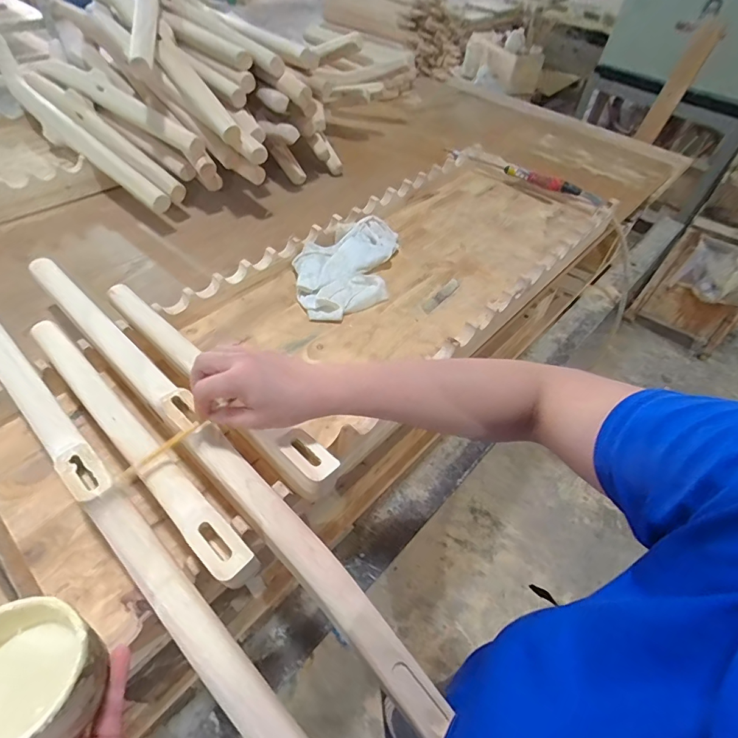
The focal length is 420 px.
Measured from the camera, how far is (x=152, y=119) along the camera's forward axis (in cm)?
81.4

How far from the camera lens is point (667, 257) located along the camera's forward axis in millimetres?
1765

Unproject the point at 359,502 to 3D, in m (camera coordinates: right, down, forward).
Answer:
(-0.015, 0.209, 0.665)

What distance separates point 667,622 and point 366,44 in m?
1.466

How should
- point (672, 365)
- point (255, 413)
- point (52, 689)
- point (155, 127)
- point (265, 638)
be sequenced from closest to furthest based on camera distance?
point (52, 689)
point (255, 413)
point (265, 638)
point (155, 127)
point (672, 365)

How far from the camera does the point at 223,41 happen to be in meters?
0.825

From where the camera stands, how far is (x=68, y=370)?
0.487 meters

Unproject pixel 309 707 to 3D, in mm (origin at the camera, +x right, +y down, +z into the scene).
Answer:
(-157, 887, 1112)

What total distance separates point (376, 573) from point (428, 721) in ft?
0.870

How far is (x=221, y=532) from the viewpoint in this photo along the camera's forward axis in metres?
0.353

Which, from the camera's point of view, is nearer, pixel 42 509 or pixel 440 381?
pixel 440 381

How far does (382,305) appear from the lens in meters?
0.681

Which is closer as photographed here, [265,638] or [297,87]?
[265,638]

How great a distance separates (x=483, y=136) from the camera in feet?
3.996

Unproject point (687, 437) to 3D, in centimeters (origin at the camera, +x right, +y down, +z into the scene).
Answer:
(18.1, 3.9, 24.1)

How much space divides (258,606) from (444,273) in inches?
23.05

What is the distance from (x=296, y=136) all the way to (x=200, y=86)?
0.184 meters

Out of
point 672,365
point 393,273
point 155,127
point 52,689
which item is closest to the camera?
point 52,689

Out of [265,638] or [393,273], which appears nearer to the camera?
[265,638]

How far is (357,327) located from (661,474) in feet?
1.526

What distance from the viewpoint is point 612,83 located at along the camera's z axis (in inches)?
62.49

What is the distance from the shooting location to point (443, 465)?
72.5 cm

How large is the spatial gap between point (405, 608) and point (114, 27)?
1.600 metres
